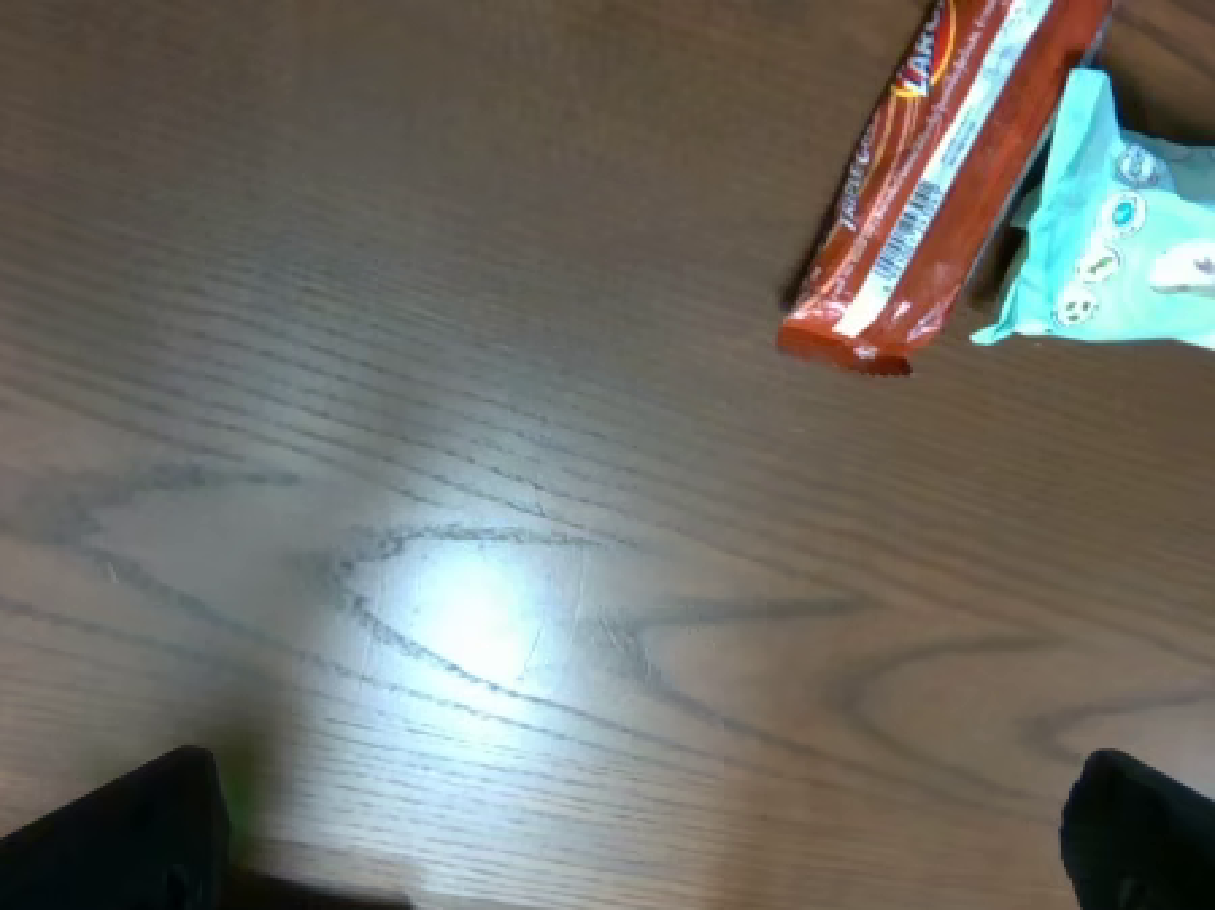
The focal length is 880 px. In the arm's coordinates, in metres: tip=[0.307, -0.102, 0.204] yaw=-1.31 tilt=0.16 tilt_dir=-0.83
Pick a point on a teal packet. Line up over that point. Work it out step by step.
Teal packet: pixel (1192, 241)
Where the gripper would land: (547, 350)
Offset right in the image ≈ 0.190 m
Offset up in the image ≈ 0.040 m
Image right, in the arm's axes = (cos(yaw), sin(yaw)) = (cos(-1.31), sin(-1.31)) = (0.258, -0.966)
Image up, in the arm's axes = (-sin(yaw), cos(yaw)) = (0.966, 0.258)
Move = offset right * image right + offset up * image up = 0.190 * (0.258, -0.966) + 0.040 * (0.966, 0.258) = (0.088, -0.173) m
Goal = tip + move = (0.307, -0.102) + (0.088, -0.173) = (0.395, -0.275) m
Distance to move = sqrt(0.088^2 + (-0.173)^2) = 0.194 m
Already lined up (within 0.02 m)? 0.194 >= 0.02, so no
